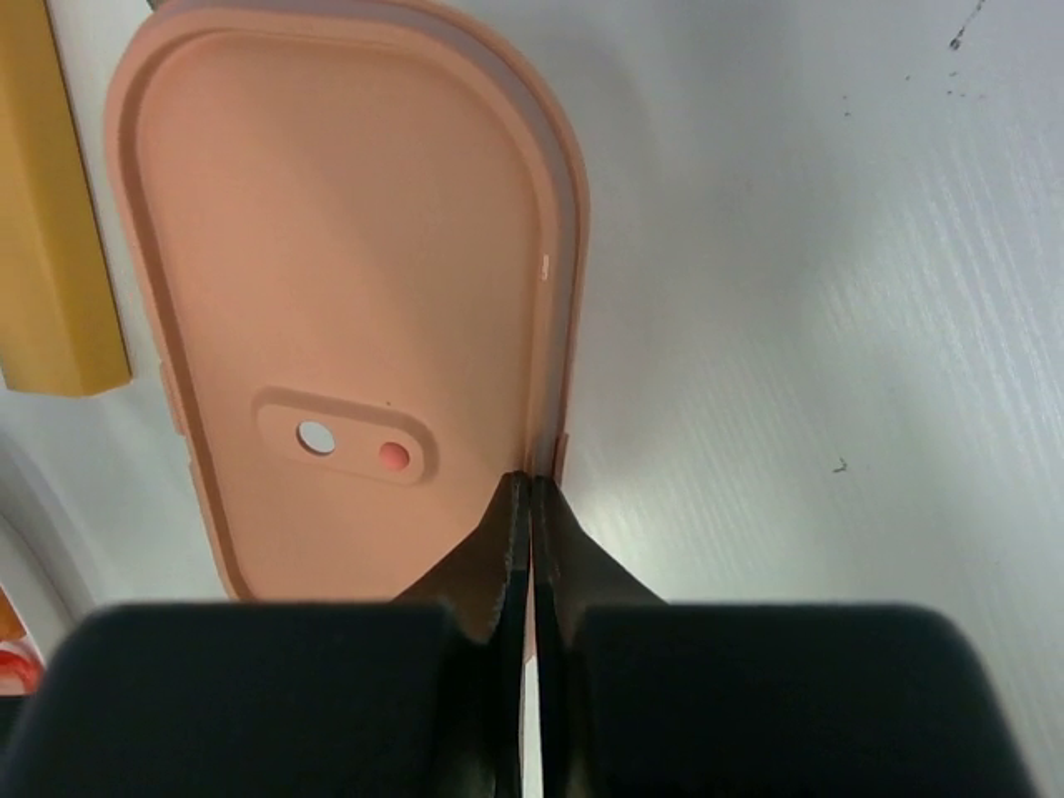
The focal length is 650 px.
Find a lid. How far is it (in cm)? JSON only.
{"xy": [349, 175], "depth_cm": 12.8}
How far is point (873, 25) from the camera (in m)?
0.17
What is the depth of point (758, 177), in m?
0.19
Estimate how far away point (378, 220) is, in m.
0.13
